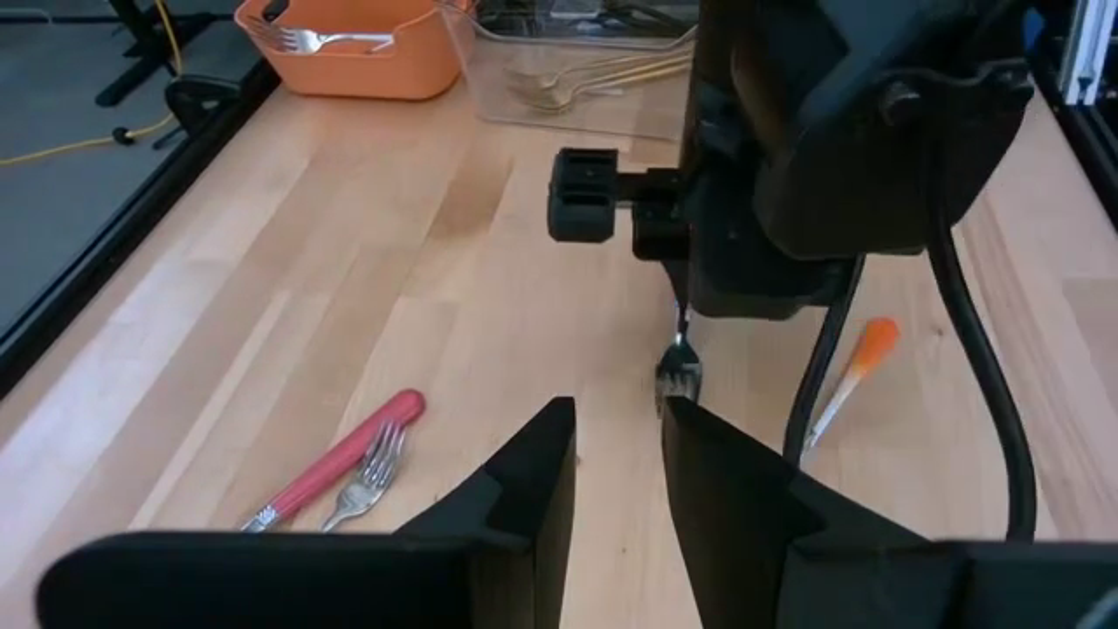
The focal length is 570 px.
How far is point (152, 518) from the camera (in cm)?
31.3
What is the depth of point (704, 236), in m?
0.22
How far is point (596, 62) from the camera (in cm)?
49.1
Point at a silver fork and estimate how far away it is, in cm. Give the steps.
Position in the image: (362, 490)
Edges: (344, 520), (402, 429)
Span in the image = sqrt((402 - 344)^2 + (520 - 429)^2) = 108 px
Actual span ≈ 5.6 cm
Distance from the camera = focal length * actual span / span in the image = 570 * 5.6 / 108 = 29.6 cm
